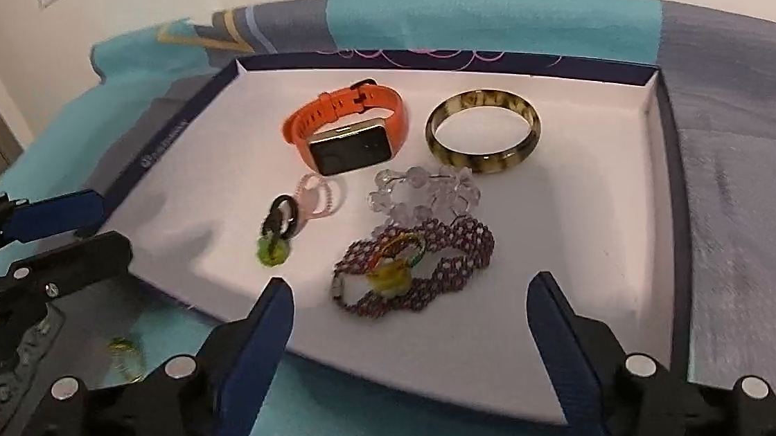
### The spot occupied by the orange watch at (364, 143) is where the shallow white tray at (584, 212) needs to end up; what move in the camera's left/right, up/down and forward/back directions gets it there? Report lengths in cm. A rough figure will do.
left by 10 cm, up by 3 cm, forward by 4 cm

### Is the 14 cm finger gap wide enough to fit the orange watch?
yes

